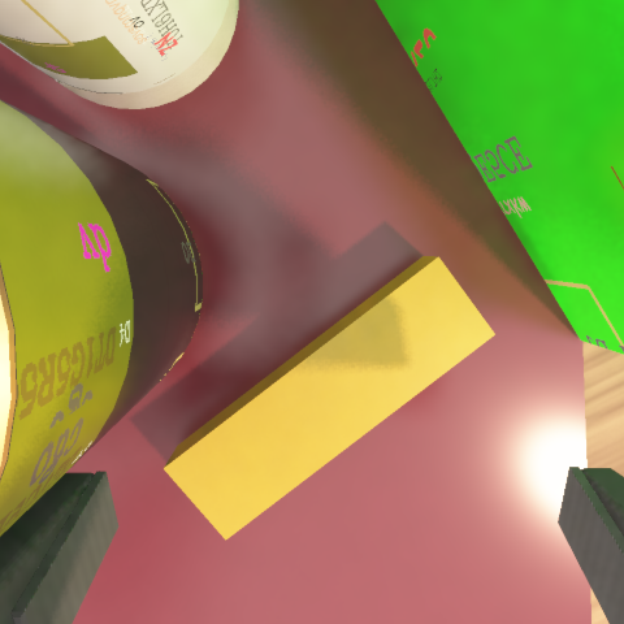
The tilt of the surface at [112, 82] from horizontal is 90°.
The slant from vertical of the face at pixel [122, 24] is 0°.
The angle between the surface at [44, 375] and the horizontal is 90°.
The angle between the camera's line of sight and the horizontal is 83°.
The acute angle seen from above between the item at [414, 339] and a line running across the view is 38°.
